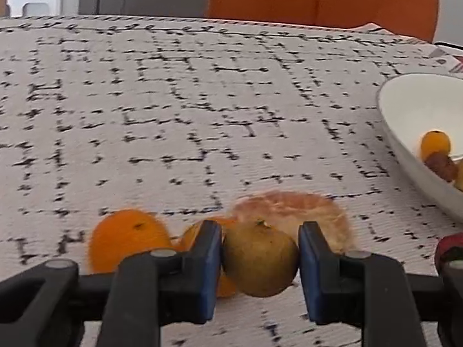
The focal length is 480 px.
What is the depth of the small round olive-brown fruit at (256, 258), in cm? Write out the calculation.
Real span ≈ 2.3 cm
Edges: (256, 220), (256, 297)
Span in pixels = 297 − 220 = 77 px
Distance = focal length × real span / span in pixels = 480 × 2.3 / 77 = 14.3 cm
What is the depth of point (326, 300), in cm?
9.8
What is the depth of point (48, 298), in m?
0.077
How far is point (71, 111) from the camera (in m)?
0.319
